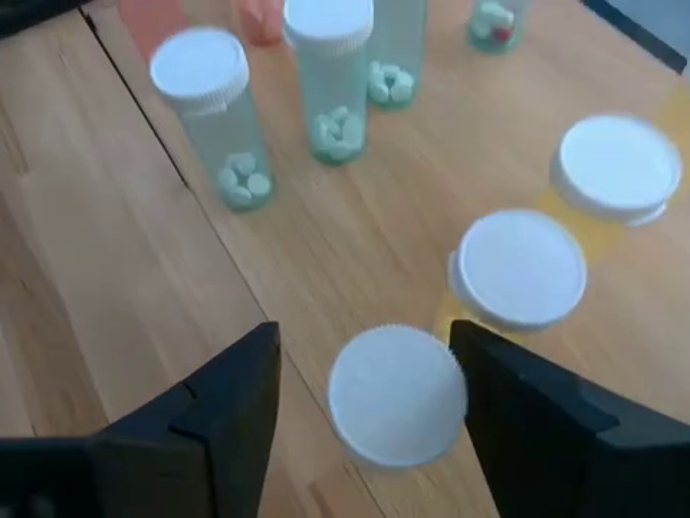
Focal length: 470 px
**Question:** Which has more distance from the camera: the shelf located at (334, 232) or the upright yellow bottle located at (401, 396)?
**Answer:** the shelf

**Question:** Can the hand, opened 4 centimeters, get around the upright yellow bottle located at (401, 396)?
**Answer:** yes

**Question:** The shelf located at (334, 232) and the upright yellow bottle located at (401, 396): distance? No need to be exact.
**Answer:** 9 centimeters

